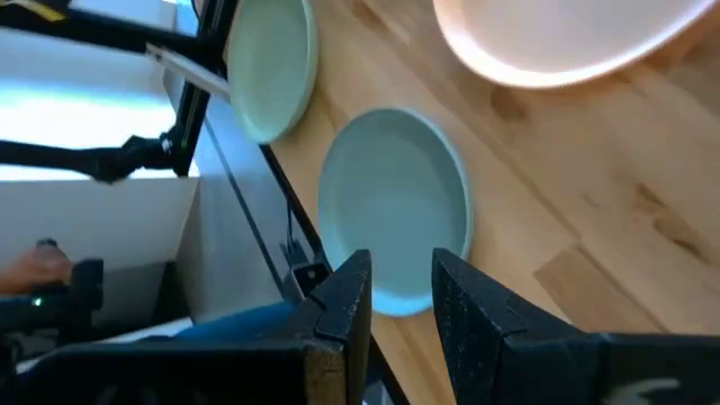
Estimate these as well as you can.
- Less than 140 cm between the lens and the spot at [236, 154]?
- Nope
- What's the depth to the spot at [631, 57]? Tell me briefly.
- Roughly 18.9 cm.
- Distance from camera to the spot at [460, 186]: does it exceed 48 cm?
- Nope
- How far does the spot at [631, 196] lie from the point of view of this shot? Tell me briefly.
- Maybe 21.0 cm.
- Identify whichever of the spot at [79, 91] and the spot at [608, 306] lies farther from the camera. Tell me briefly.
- The spot at [79, 91], it's more distant.
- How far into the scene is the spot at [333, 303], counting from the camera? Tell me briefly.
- Close to 7.0 cm.
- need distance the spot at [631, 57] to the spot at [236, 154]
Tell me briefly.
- They're about 268.7 cm apart.
